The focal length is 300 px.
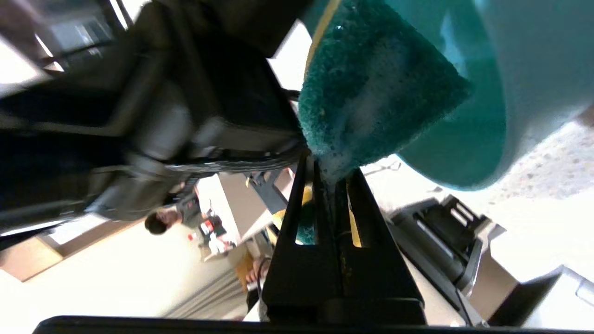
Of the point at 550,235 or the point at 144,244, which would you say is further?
the point at 144,244

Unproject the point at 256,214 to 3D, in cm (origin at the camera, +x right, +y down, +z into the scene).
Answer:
(-22.2, 26.5, 164.8)

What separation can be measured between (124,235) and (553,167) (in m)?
3.390

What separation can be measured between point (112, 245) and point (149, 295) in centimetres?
76.4

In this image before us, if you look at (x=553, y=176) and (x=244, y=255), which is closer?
(x=553, y=176)

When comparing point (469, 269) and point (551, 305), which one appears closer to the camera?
point (469, 269)

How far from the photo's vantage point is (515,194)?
207 mm

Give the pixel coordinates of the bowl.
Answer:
(478,139)

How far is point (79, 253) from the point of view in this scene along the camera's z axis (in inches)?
108.61

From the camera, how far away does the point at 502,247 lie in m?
0.958

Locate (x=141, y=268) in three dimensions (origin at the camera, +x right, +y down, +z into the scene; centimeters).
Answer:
(-162.0, 108.1, 312.8)

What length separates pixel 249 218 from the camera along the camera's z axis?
162.7 cm

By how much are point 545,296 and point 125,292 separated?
3.486 metres

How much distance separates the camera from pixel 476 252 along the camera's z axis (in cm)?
64.5

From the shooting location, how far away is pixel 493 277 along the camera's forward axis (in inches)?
39.77

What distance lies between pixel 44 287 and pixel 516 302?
351.9 cm

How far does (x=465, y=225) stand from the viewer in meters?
0.807

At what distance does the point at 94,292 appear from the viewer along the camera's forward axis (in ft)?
9.658
